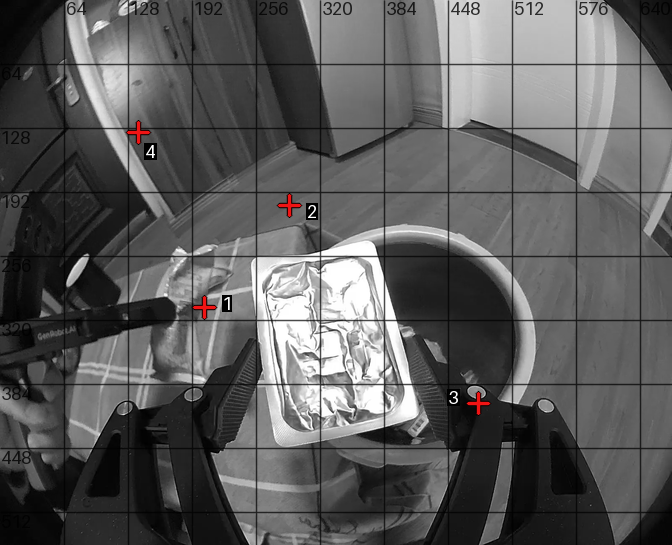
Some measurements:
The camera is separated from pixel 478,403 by six centimetres.
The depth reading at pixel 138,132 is fifty-seven centimetres.
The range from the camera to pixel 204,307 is thirty-three centimetres.
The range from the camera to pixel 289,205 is eighty-four centimetres.
